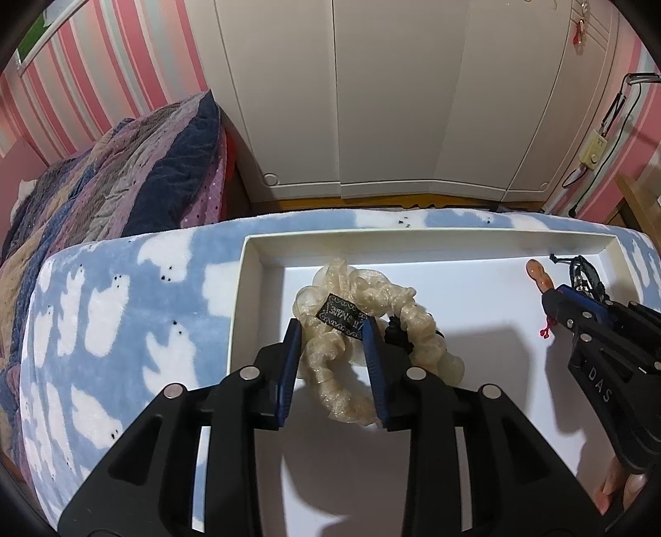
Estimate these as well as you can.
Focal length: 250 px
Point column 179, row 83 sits 979 millimetres from the camera.
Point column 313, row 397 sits 120 millimetres from the camera.
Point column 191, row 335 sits 137 millimetres from the camera.
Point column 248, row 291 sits 125 millimetres from the camera.
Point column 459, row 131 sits 763 millimetres from the camera.
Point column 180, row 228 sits 521 millimetres from the camera.
